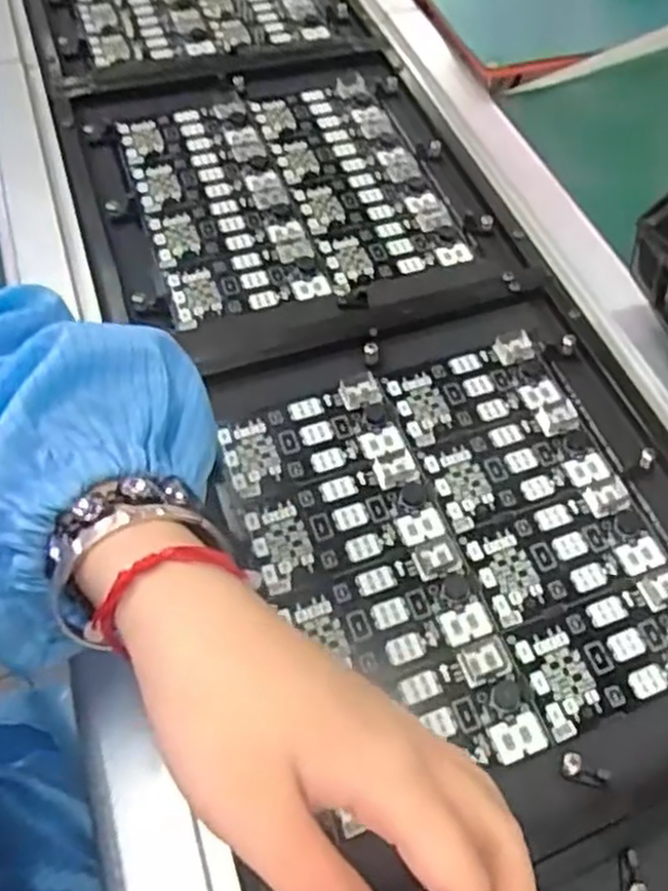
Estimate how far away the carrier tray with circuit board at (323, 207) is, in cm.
53.6
